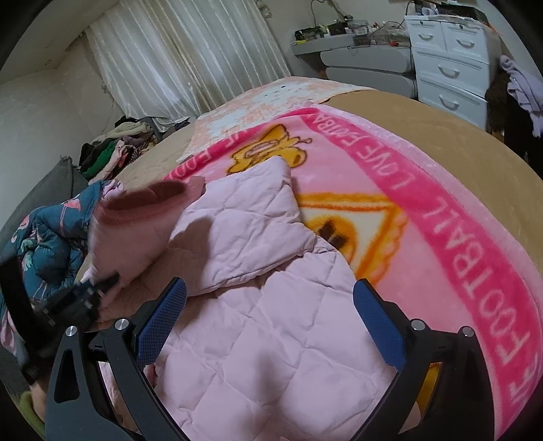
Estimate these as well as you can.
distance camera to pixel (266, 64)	2041 millimetres.
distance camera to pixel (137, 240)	206 millimetres.
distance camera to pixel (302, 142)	438 millimetres.
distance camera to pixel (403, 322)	66 millimetres.
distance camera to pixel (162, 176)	776 millimetres.
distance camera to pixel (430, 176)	238 millimetres.
